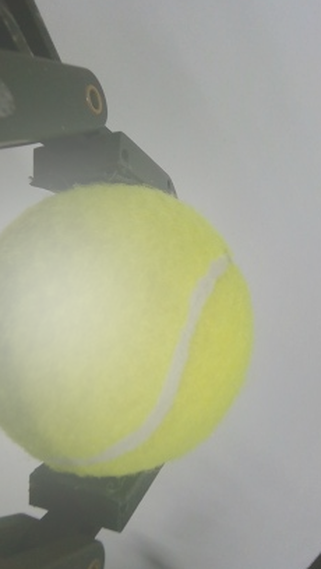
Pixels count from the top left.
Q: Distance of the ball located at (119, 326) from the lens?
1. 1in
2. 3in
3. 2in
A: 3
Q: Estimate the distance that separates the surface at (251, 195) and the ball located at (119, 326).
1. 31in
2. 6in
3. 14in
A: 2
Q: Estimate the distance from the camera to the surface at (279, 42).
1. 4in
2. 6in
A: 2
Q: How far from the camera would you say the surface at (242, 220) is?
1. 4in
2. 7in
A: 2
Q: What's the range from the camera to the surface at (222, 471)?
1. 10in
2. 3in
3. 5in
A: 1
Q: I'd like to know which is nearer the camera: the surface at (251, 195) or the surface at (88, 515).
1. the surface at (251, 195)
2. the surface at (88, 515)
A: 2
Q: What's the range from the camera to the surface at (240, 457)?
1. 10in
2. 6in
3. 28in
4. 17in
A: 1
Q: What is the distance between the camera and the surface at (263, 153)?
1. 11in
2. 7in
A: 2
